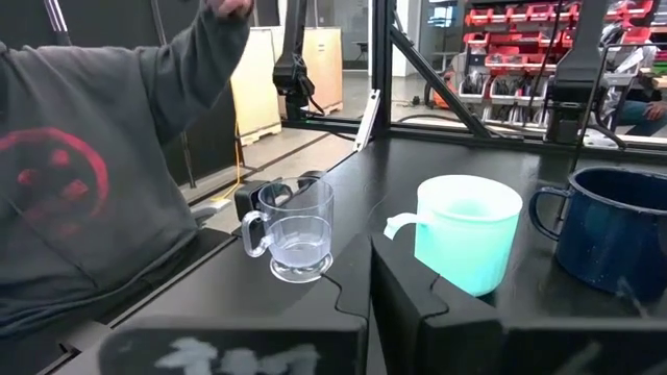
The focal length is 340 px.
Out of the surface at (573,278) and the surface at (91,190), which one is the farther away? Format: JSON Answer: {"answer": "surface at (91,190)"}
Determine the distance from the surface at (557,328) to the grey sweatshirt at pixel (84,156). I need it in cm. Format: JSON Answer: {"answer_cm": 73.5}
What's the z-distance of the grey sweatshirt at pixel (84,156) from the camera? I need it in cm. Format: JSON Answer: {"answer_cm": 59.5}
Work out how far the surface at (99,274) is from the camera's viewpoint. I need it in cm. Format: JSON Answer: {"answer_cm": 63.1}
